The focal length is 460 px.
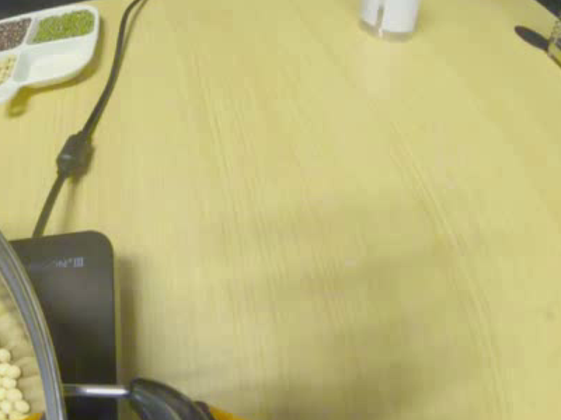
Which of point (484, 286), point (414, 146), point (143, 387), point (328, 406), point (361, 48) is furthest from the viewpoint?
point (361, 48)

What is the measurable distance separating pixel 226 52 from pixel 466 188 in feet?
0.858

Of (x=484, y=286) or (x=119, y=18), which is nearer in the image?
(x=484, y=286)

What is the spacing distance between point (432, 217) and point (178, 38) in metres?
0.317

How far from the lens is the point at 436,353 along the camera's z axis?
0.828ft

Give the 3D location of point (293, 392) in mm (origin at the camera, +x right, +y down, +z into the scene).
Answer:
(14, 114, 237)

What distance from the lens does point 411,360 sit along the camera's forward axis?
0.819ft

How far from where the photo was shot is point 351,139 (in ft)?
1.174

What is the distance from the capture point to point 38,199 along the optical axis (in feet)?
0.982

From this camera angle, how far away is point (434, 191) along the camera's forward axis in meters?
0.332

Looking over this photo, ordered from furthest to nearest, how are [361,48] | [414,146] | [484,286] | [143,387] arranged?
[361,48] → [414,146] → [484,286] → [143,387]

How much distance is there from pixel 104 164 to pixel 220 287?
14.4 cm

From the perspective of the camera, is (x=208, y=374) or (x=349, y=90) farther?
(x=349, y=90)

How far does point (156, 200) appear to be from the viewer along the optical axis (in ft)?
1.006

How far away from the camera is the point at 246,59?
16.35 inches

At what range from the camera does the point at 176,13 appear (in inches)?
18.51

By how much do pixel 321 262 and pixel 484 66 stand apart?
0.332 metres

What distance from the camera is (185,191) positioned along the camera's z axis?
315 millimetres

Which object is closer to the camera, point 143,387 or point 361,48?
point 143,387

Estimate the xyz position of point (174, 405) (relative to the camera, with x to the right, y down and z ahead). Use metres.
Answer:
(-0.027, 0.064, 0.118)

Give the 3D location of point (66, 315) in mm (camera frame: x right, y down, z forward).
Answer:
(-100, 59, 195)

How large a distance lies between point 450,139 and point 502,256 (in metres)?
0.122

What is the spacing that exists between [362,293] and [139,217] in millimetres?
158
